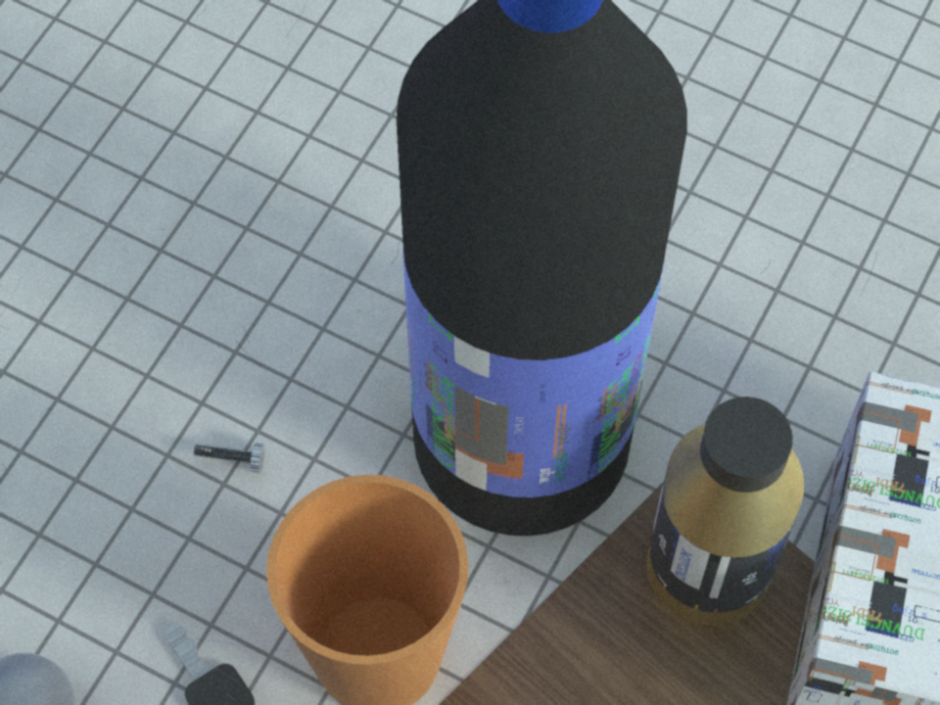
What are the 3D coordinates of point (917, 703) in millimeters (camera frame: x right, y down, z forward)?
(154, 121, 695)

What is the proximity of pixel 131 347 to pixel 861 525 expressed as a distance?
309 mm

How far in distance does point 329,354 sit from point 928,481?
0.251 metres

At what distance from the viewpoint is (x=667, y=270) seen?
851 mm

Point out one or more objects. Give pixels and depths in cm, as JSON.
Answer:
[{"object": "cup", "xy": [369, 587], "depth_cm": 77.2}]

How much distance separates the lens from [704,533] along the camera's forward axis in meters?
0.704

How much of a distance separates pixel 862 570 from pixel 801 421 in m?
0.121

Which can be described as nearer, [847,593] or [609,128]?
[609,128]

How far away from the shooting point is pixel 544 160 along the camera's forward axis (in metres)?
0.573

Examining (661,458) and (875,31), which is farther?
(875,31)

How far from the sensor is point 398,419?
32.25 inches

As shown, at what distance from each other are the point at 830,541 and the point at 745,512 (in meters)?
0.060

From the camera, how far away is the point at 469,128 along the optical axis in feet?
1.891

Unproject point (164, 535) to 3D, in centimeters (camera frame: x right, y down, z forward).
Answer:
(-12.1, 7.2, 79.6)

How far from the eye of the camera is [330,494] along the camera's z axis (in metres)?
0.706

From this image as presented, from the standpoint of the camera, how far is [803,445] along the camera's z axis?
81.4cm

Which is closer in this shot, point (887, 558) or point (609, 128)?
point (609, 128)

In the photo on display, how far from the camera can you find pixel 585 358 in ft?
2.178
